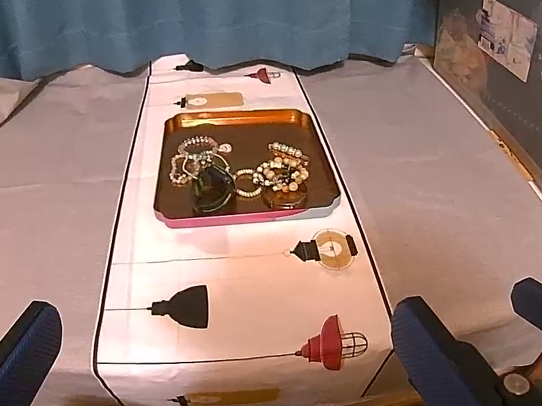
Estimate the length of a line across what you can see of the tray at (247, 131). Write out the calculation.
True size ≈ 25.9 cm
Edges: (159, 171), (329, 161)
Size in pixels = √((329 - 159)² + (171 - 161)²) = 170 px
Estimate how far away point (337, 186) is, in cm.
52.6
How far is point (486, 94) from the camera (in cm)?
63.6
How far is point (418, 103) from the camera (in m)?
0.713
